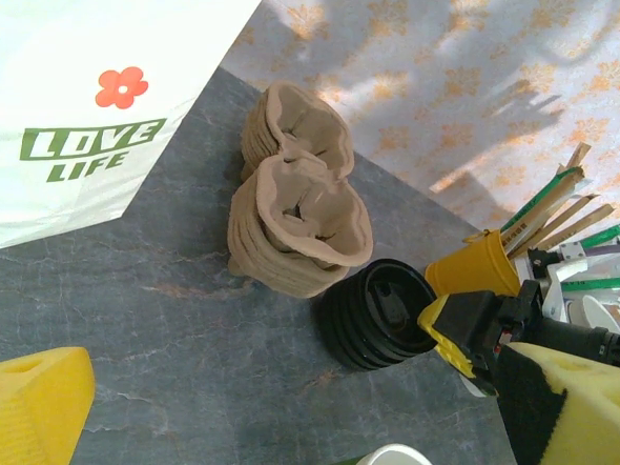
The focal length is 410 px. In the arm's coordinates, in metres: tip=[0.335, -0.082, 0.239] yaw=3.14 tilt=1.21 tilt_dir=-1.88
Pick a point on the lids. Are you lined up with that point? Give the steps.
Lids: at (375, 312)
Spot straight below the gripper: (53, 463)
Offset right in the image ~ 0.212 m
Offset up in the image ~ 0.123 m
Image right, in the arm's axes = (cos(yaw), sin(yaw)) = (cos(3.14), sin(3.14)) = (-1.000, 0.002)
Image up, in the arm's axes = (-sin(yaw), cos(yaw)) = (-0.002, -1.000)
Move = offset right * image right + offset up * image up = 0.212 * (-1.000, 0.002) + 0.123 * (-0.002, -1.000) = (-0.212, -0.123) m
Goal = tip + move = (0.335, -0.082) + (-0.212, -0.123) = (0.123, -0.205) m
Distance to move = sqrt((-0.212)**2 + (-0.123)**2) = 0.245 m
Lined up (within 0.02 m)? 0.245 >= 0.02, so no
